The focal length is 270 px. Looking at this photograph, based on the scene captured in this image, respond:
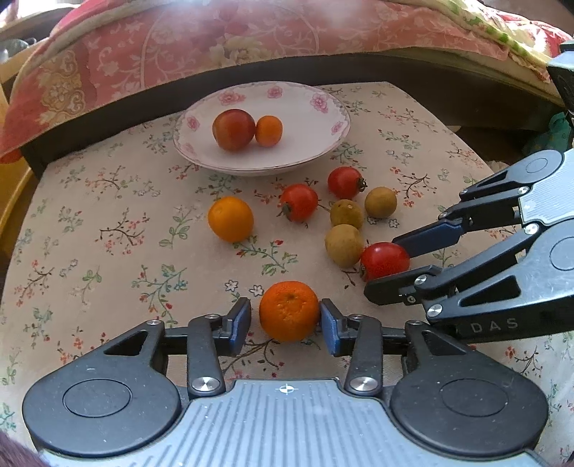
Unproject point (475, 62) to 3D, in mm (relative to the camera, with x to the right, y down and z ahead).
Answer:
(414, -393, 372)

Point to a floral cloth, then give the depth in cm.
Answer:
(108, 234), 20.6 cm

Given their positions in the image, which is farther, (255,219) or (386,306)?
(255,219)

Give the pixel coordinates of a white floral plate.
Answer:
(323, 144)

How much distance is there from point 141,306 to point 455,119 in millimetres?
672

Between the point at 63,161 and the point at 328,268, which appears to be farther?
the point at 63,161

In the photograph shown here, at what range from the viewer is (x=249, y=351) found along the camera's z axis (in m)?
0.155

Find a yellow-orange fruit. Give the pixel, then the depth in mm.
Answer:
(230, 218), 183 mm

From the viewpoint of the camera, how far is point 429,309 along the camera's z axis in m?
0.101

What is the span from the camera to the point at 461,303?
3.48 inches

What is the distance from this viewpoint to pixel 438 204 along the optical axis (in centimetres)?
22.2

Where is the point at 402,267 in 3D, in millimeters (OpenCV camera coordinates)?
(77, 16, 165)

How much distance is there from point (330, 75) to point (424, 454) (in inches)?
17.06

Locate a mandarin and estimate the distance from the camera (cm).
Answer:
(289,311), 13.5 cm

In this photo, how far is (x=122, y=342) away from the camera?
0.073 metres

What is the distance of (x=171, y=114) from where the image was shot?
32.1 cm

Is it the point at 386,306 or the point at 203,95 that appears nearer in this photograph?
the point at 386,306

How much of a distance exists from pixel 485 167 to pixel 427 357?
1.009 feet

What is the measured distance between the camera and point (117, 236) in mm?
205

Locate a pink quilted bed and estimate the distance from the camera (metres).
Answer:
[179, 47], 0.261 metres

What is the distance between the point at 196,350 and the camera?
76mm

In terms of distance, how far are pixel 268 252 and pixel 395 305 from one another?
0.098 m

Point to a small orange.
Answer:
(268, 130)
